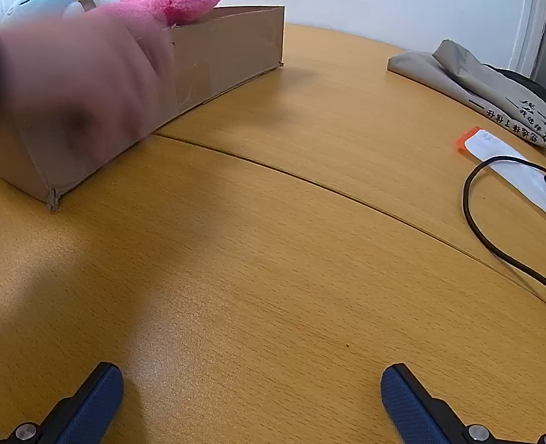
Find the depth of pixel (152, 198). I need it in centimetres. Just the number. 17.5
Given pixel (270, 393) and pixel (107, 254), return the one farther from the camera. pixel (107, 254)
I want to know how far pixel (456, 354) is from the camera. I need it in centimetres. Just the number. 11.1
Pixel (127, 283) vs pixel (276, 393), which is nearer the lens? pixel (276, 393)
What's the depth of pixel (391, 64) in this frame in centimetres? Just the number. 44.0
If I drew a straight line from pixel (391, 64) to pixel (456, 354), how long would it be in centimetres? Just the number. 47.6
